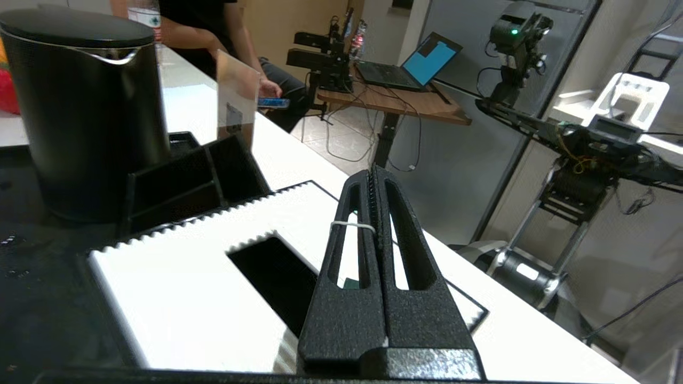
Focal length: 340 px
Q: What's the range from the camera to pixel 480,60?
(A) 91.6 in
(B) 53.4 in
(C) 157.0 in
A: (B)
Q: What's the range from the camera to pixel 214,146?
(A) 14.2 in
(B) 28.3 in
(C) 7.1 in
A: (A)
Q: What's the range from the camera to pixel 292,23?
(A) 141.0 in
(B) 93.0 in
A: (B)
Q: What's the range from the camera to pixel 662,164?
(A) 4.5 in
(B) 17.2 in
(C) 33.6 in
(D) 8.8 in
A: (C)
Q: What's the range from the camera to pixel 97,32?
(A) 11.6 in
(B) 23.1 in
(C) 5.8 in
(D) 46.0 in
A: (A)
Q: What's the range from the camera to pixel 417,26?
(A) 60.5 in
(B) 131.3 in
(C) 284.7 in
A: (A)
